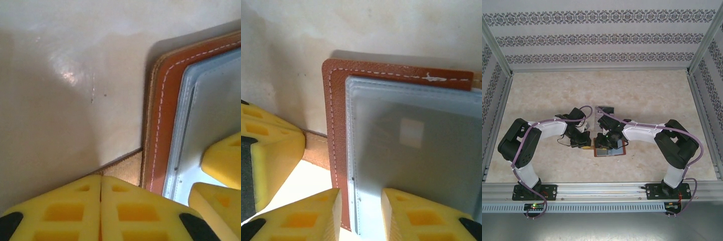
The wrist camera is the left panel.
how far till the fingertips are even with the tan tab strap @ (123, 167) 0.2 inches
